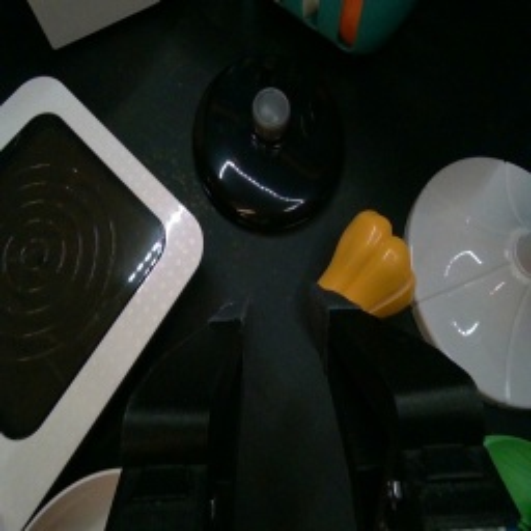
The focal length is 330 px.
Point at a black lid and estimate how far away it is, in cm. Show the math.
Pixel: (270, 146)
Endpoints: (193, 145), (341, 145)
Size in the image = 341 - 193 = 148 px
Physical size ≈ 10.6 cm
Distance from the camera = focal length × physical size / size in the image = 330 × 10.6 / 148 = 23.6 cm
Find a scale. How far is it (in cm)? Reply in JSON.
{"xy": [73, 229], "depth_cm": 18.8}
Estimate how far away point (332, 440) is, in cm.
19.2
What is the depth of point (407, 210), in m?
0.234
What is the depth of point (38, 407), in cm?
16.3
